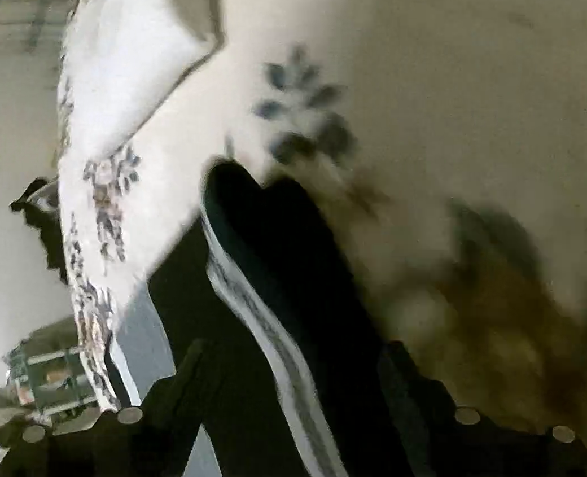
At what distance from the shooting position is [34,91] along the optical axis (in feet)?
4.830

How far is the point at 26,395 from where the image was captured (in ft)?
3.688

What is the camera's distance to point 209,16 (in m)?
0.207

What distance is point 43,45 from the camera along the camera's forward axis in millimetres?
1345

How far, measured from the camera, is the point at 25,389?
3.698 feet

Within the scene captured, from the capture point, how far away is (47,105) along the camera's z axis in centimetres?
154.8

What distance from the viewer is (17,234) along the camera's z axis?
1411 mm

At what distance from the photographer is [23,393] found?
3.671 ft

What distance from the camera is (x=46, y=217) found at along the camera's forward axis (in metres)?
1.286
